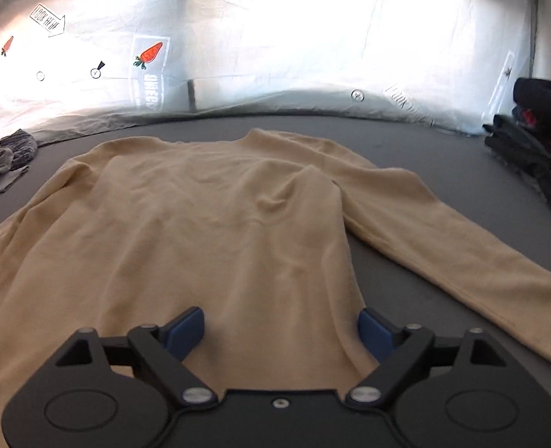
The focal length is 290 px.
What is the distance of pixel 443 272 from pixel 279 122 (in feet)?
1.425

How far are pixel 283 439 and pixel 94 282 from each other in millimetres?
187

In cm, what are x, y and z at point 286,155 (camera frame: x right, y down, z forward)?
(1.4, -8.7, 35.6)

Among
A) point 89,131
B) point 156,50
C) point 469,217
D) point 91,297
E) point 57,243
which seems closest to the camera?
point 91,297

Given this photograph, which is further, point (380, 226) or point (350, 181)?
point (350, 181)

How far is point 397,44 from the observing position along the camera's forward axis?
0.508 metres

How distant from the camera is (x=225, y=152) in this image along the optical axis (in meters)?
0.382

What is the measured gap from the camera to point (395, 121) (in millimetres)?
590

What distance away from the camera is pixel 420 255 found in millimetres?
212

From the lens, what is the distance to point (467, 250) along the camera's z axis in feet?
0.704

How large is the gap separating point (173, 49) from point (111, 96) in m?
0.188

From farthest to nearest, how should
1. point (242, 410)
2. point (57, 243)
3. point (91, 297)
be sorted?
point (57, 243) → point (91, 297) → point (242, 410)

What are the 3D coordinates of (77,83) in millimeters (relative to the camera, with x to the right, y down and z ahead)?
(-465, -337, 491)

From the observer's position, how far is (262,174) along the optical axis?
0.905ft

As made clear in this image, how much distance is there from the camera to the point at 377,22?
469 millimetres

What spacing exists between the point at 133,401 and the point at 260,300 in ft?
0.405

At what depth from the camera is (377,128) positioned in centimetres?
53.1

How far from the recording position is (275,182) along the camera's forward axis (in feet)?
0.887

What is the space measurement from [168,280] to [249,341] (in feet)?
0.219

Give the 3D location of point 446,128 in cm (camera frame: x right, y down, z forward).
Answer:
(41.9, -24.3, 59.0)

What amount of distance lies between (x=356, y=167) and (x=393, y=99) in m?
0.422

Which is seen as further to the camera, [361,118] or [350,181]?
[361,118]

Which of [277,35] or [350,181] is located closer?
[350,181]
